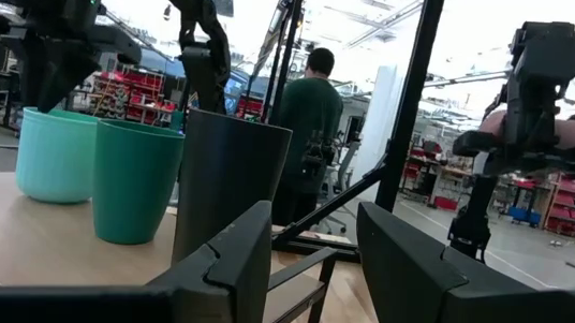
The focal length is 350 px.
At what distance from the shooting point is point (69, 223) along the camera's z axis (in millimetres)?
323

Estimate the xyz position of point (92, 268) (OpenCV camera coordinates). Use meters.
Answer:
(-0.142, 0.078, 0.252)

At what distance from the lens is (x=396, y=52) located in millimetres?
4727

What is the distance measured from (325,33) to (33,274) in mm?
4955

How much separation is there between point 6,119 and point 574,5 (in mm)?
7224

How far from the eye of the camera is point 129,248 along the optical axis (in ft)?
0.99

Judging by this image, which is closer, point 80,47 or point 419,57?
point 80,47

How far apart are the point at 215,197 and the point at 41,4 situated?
33.5 cm

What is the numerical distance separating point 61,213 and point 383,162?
0.63 meters

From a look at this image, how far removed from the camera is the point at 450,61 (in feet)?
16.07

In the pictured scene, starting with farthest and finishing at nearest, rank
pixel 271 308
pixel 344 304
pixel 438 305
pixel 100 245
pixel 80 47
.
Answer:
pixel 344 304
pixel 80 47
pixel 100 245
pixel 271 308
pixel 438 305

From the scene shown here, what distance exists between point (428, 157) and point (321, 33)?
2.45 meters

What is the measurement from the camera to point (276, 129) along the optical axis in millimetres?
229

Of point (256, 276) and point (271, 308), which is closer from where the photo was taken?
point (256, 276)

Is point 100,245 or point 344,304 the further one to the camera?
point 344,304

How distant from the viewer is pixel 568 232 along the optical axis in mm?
4814

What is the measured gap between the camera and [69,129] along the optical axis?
35.2cm

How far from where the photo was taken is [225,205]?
23.0 cm

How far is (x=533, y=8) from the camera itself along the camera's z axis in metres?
3.53

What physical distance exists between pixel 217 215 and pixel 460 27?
476.3cm

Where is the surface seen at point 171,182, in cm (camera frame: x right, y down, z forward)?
(-11.1, 2.0, 33.1)

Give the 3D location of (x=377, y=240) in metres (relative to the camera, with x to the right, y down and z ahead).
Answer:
(0.023, 0.020, 0.089)

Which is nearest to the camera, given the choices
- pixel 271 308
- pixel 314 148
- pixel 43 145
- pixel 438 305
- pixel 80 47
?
pixel 438 305
